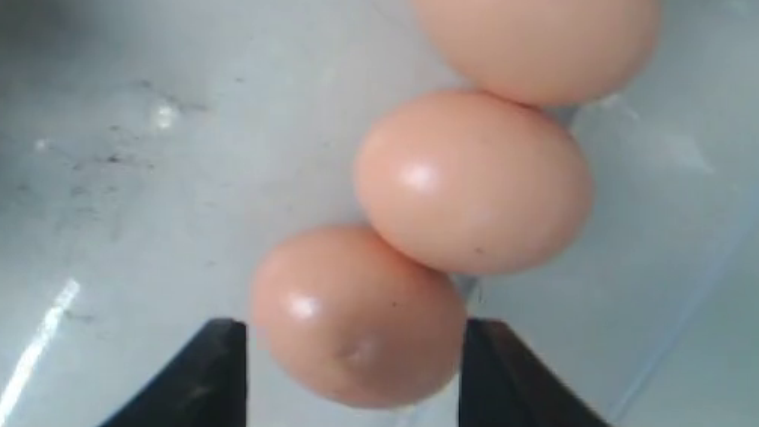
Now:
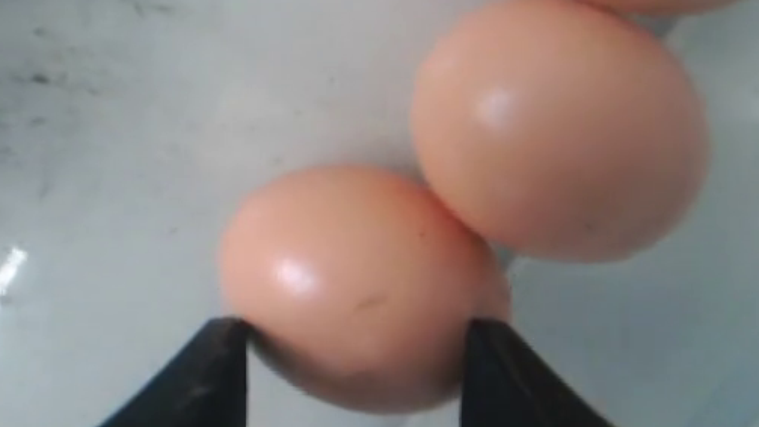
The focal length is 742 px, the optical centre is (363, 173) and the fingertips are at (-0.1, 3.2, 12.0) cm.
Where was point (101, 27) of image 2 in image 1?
[156, 122]
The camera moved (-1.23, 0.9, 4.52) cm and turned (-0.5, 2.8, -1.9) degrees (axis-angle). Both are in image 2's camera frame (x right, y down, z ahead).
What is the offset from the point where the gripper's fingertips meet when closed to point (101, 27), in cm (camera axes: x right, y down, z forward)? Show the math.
In image 1: (156, 122)
Lens distortion: small
With the camera's turn undone = (156, 122) rotated by (0.5, -2.8, 1.9) degrees = (118, 107)
Disparity in y = 107 - 27 = 80 px
Pixels from centre = 107 - 173 = -66 px
Depth = (focal length * move down - pixels from centre * move ahead) / disparity = (742 * 0.9 - (-66) * 4.52) / 80 = (667.8 - (-298.32)) / 80 = 966.12 / 80 = 12.1 cm
Right of the camera = (x - centre x) * depth / focal length = (101 - 363) * 12.1 / 742 = -4.3 cm
Down from the camera = (y - centre y) * depth / focal length = (27 - 173) * 12.1 / 742 = -2.4 cm
From the fingertips = (right, down, depth) - fingertips = (-4.3, -2.4, 12.1) - (-0.1, 3.2, 12.0) = (-4.2, -5.6, 0.1) cm
If I closed now, would that point be between the fingertips? no
